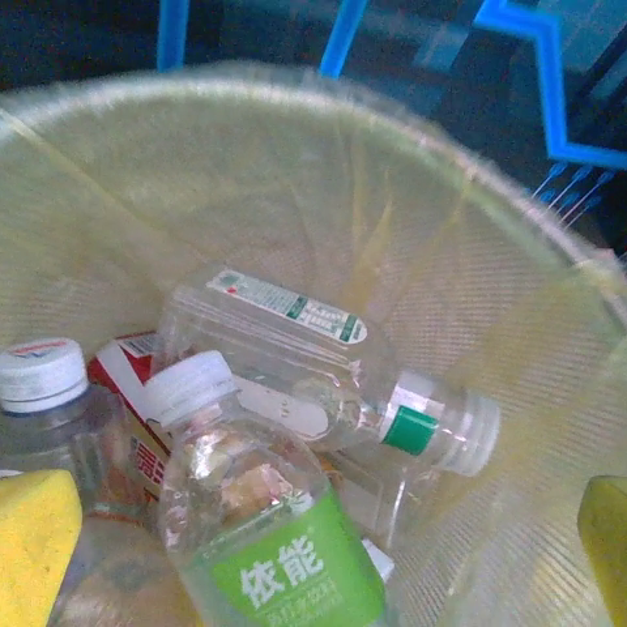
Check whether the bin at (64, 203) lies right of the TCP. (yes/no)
No.

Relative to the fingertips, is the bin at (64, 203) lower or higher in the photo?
Higher.

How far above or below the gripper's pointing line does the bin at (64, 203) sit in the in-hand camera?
Up: 2.7 cm.

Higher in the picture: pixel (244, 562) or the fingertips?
The fingertips.

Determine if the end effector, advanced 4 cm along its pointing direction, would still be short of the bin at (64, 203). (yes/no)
Yes.

